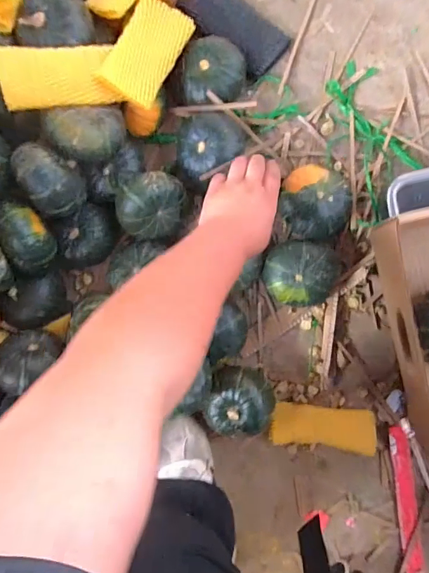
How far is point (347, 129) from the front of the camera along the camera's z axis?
1.739ft

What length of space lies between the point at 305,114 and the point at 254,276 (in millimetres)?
244

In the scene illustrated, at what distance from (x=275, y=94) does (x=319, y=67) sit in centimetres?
7.0

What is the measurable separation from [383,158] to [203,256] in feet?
1.14

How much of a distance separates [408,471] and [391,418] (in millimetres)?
80

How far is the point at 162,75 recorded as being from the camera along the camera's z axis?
1.575 ft

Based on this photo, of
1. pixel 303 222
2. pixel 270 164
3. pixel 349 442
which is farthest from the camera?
pixel 349 442

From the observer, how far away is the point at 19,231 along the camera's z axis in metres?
0.47

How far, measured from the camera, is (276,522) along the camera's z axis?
0.56 metres

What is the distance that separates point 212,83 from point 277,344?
0.37 metres

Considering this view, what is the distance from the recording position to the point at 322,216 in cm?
48.7

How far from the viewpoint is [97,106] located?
46.9 centimetres

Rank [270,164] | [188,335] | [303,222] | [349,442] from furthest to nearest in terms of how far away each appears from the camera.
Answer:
[349,442], [303,222], [270,164], [188,335]

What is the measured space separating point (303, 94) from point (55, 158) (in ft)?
1.15

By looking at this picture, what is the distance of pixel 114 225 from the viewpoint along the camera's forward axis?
54.6cm

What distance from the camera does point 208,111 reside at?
0.50 metres

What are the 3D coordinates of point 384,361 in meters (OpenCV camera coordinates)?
(0.239, 0.105, 0.536)

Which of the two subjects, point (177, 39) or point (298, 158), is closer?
point (177, 39)

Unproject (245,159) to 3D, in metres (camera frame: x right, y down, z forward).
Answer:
(0.036, -0.150, 0.448)

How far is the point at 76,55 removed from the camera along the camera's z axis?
44.1 centimetres

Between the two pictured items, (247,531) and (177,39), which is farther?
(247,531)

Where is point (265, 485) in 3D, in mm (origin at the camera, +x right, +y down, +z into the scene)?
(77, 300, 574)

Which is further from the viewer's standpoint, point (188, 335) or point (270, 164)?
point (270, 164)
